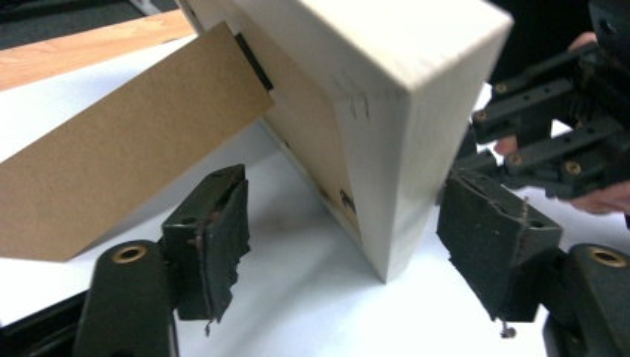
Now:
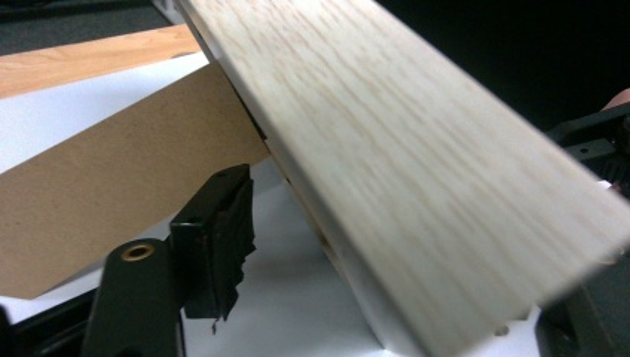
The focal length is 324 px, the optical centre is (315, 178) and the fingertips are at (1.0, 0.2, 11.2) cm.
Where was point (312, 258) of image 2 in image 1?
[315, 213]
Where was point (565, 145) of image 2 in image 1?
[529, 87]
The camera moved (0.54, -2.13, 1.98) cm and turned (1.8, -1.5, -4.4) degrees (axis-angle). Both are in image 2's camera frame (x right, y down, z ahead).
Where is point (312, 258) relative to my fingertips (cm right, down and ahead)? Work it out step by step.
Same point in image 1: (315, 213)
Lens distortion: small
Without the rotation = (315, 213) rotated by (-1.8, 1.5, 4.4) degrees = (320, 224)
Disparity in y = 224 - 258 = -34 px
Pixels from centre = 224 - 178 = 46 px
Depth = (focal length * move down - pixels from centre * move ahead) / disparity = (324 * (-2.13) - 46 * 1.98) / (-34) = (-690.12 - 91.08) / (-34) = -781.2 / (-34) = 23.0 cm
Right of the camera = (x - centre x) * depth / focal length = (312 - 315) * 23.0 / 324 = -0.2 cm
Down from the camera = (y - centre y) * depth / focal length = (258 - 178) * 23.0 / 324 = 5.7 cm
Offset = (right, down, depth) - fingertips = (-0.2, 5.7, 23.0) - (1.0, 0.2, 11.2) = (-1.2, 5.5, 11.8) cm
Between the fingers? no
